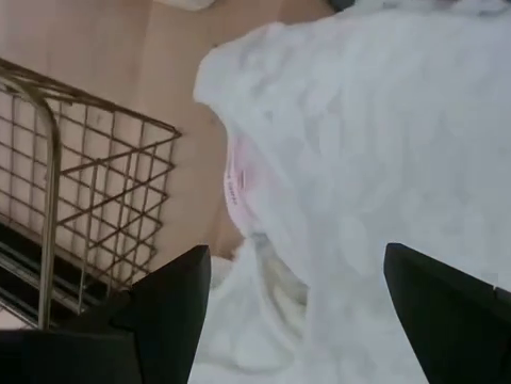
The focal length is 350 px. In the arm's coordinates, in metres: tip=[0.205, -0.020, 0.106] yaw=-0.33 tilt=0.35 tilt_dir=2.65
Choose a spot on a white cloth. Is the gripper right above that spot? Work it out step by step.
White cloth: pixel (416, 113)
Spot straight below the gripper: (343, 172)
Offset right in the picture ≈ 0.039 m
Offset up in the picture ≈ 0.038 m
Picture right, in the arm's axes = (cos(yaw), sin(yaw)) = (cos(-0.33), sin(-0.33)) = (0.946, -0.324)
Picture up, in the arm's axes = (-sin(yaw), cos(yaw)) = (0.324, 0.946)
Move = offset right × picture right + offset up × picture up = 0.039 × (0.946, -0.324) + 0.038 × (0.324, 0.946) = (0.049, 0.023) m
Target = tip + move = (0.205, -0.020) + (0.049, 0.023) = (0.254, 0.003) m
Distance to move = √(0.049² + 0.023²) = 0.054 m
Lined up (within 0.02 m)? 0.054 ≥ 0.02, so no
